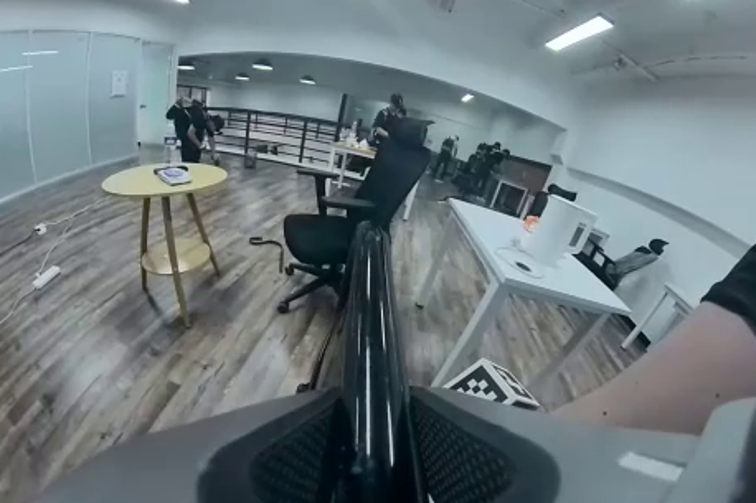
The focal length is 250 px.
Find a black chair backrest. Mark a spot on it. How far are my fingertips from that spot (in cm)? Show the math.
Where the fingertips would meet: at (393, 382), depth ≈ 11.0 cm
Black chair backrest: at (398, 167), depth ≈ 127.7 cm
Ahead = object depth − fingertip depth = 127.7 − 11.0 = 116.7 cm
Right of the fingertips ≈ 11.4 cm
Down from the fingertips ≈ -59.4 cm
Total distance = √(ahead² + right² + down²) = √(116.7² + 11.4² + (-59.4)²) = 131.4 cm
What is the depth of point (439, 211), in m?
4.08
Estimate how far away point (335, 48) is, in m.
3.44
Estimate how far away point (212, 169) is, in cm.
114.2
